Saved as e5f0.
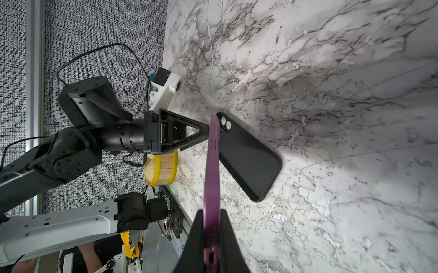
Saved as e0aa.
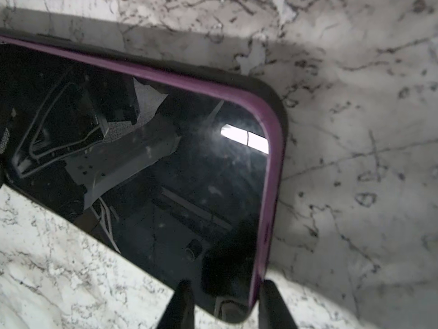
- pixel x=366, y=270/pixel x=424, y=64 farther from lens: pixel x=366, y=270
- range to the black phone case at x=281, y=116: 85 mm
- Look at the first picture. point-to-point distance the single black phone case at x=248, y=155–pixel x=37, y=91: 695 mm
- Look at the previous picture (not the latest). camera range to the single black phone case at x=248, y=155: 236 mm
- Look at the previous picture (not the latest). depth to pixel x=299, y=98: 179 mm
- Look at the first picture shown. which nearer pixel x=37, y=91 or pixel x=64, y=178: pixel x=64, y=178
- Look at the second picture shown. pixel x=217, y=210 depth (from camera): 97 mm
